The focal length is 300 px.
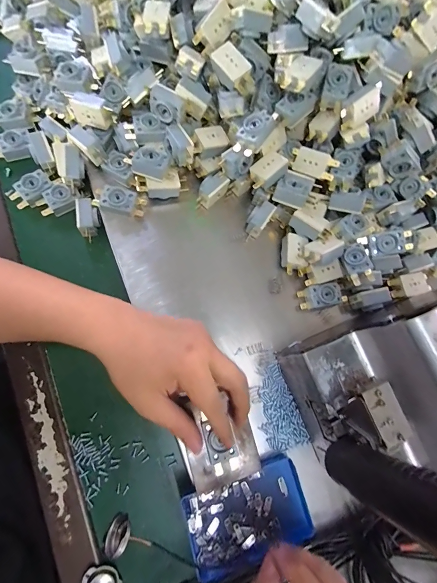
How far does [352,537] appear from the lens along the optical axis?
0.912ft

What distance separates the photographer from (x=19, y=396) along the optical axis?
30.4 centimetres

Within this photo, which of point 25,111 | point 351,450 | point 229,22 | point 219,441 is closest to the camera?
point 351,450

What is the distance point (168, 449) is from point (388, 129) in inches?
16.80

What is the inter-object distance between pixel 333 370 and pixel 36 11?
53.7cm

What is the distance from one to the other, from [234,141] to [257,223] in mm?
96

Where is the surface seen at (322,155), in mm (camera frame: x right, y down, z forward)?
(117, -152, 332)

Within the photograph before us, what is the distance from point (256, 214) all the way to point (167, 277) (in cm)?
12.6

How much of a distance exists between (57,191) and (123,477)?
1.068 ft

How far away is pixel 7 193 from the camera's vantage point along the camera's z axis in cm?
35.3

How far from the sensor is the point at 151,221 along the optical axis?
349 millimetres

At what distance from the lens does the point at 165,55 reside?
1.128 feet

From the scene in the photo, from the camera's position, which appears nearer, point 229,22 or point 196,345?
point 196,345

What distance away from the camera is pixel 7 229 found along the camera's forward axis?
35.1 centimetres

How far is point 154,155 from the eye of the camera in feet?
1.058

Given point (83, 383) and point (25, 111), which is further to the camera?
point (25, 111)

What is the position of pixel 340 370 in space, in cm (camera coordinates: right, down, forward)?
(10.6, 6.9, 25.5)

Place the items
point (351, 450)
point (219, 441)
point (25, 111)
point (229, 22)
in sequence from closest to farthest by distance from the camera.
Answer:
point (351, 450), point (219, 441), point (229, 22), point (25, 111)

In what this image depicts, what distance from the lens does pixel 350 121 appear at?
32.2 centimetres

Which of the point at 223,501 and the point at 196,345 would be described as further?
the point at 223,501

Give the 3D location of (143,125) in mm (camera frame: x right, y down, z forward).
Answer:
(-84, -187, 333)

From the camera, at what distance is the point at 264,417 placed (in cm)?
31.3
